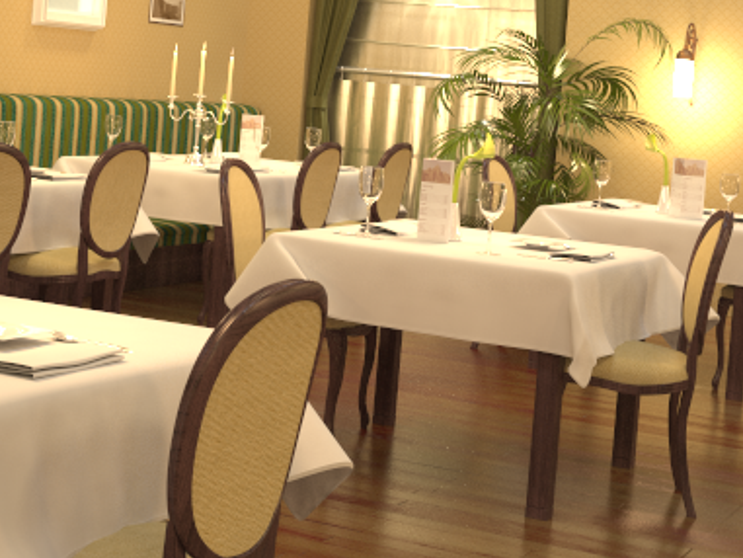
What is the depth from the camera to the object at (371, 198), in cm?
580.5
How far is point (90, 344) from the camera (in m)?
3.127
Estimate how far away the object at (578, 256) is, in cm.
564.0
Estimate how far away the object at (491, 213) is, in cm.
548.7
